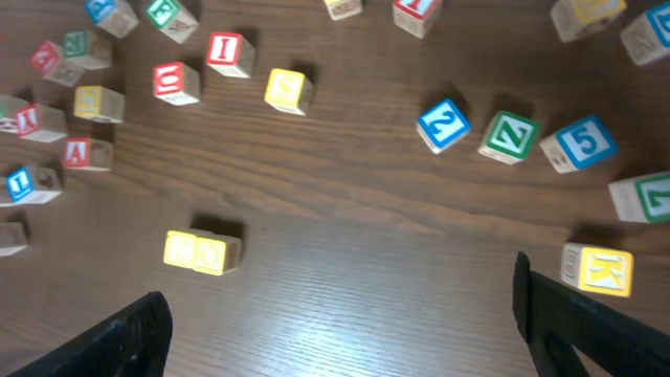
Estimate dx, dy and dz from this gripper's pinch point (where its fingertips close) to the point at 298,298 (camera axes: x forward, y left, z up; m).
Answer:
(0.216, 0.030, -0.068)

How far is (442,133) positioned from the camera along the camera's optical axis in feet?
0.856

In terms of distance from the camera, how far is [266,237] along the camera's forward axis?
0.320 m

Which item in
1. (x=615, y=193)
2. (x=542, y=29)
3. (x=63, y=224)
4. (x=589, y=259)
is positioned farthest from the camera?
(x=63, y=224)

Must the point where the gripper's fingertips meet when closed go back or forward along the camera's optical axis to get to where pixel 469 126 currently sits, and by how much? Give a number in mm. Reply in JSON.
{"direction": "forward", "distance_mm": 163}

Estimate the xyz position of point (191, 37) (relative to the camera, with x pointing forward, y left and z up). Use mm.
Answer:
(351, 146, 156)

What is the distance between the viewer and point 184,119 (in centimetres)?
34.7

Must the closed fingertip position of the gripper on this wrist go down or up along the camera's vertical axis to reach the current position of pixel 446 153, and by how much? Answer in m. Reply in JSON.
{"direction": "up", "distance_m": 0.063}

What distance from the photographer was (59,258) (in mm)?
373

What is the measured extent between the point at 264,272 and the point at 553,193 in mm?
257

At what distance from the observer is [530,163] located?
274mm

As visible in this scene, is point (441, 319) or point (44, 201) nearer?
point (441, 319)

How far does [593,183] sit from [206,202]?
33.7 centimetres

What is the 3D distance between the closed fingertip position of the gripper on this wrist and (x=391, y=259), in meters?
0.208

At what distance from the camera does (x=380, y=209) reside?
11.74 inches

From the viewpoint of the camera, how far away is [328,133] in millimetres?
312

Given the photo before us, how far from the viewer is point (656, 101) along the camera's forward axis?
0.257 meters

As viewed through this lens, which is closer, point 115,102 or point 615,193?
point 615,193

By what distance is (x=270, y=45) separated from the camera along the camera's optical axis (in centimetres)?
33.0

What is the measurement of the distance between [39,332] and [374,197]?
400 millimetres

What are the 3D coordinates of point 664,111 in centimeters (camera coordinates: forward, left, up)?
(25.6, -25.2, 5.7)

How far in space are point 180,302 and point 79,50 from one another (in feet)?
0.910

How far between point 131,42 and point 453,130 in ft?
1.148

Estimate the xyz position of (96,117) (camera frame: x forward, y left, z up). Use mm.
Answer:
(345, 241, 71)

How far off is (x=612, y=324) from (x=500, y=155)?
0.708ft

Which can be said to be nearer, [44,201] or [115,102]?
[115,102]

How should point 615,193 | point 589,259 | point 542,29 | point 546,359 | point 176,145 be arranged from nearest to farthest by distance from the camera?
point 546,359
point 589,259
point 615,193
point 542,29
point 176,145
